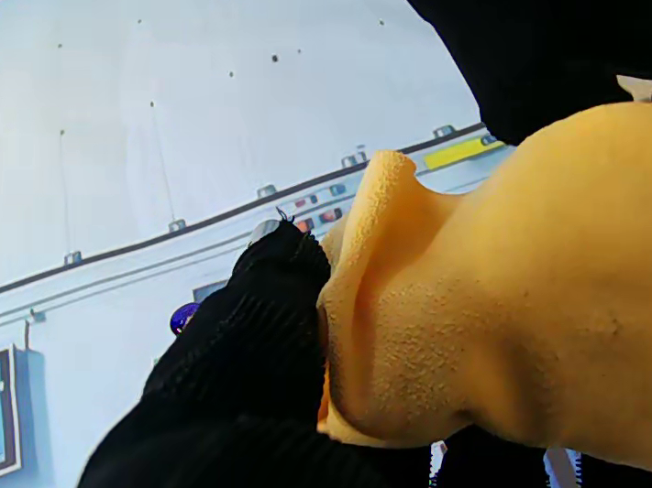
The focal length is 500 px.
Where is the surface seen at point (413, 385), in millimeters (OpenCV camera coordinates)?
(14, 23, 80)

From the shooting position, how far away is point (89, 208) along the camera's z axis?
549 millimetres

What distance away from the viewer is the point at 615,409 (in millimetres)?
76

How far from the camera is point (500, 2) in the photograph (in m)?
0.11

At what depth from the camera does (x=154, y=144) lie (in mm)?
572

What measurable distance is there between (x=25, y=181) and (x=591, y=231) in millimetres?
631

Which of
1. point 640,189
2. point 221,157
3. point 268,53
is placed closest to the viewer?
point 640,189

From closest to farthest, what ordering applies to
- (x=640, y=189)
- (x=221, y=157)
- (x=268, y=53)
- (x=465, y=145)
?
(x=640, y=189) < (x=465, y=145) < (x=221, y=157) < (x=268, y=53)

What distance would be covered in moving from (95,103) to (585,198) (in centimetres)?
64.3

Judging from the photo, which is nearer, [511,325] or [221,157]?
[511,325]

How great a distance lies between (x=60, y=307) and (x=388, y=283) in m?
0.50

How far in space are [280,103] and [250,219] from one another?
0.14 m

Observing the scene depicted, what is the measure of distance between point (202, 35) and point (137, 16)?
0.11 m

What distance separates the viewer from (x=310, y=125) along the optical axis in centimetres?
54.0

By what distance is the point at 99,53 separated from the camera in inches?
25.81

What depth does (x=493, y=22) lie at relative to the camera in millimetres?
110

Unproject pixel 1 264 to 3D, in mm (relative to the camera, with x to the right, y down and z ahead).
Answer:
(-326, 21, 537)

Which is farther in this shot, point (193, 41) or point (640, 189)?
point (193, 41)

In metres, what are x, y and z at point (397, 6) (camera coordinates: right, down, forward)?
(0.086, -0.281, 0.591)

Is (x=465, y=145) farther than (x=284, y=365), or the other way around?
(x=465, y=145)

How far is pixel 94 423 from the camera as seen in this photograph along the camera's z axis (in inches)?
17.43

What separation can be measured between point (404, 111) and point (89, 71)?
0.40m

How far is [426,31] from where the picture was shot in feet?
1.85
